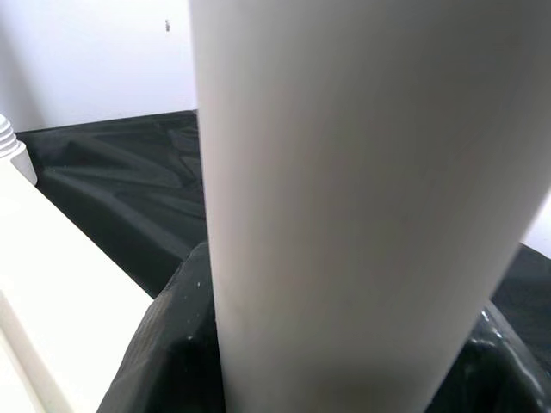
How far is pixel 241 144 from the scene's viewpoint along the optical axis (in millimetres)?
47

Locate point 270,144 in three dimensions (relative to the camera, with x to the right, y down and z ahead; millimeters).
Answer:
(-1, -7, 45)

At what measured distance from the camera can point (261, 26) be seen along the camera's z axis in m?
0.040

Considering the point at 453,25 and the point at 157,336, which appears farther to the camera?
the point at 157,336

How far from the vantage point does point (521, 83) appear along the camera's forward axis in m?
0.039

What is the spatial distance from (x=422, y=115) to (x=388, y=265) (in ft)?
0.067

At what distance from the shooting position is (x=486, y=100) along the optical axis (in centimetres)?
4.0

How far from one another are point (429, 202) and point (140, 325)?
0.054 m

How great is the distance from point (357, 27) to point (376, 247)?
2.7 centimetres

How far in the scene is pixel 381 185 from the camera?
43mm

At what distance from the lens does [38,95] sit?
832 millimetres

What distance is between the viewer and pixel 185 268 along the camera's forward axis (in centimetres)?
7.2

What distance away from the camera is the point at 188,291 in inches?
2.51

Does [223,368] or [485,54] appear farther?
[223,368]

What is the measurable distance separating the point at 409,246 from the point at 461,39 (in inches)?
1.00

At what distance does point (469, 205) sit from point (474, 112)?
1.2cm

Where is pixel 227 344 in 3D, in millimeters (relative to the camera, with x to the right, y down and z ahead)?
(-8, 24, 58)

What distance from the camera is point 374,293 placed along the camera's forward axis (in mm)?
51

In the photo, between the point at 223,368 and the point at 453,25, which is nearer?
the point at 453,25

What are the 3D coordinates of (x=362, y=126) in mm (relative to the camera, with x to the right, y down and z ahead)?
(10, -9, 41)
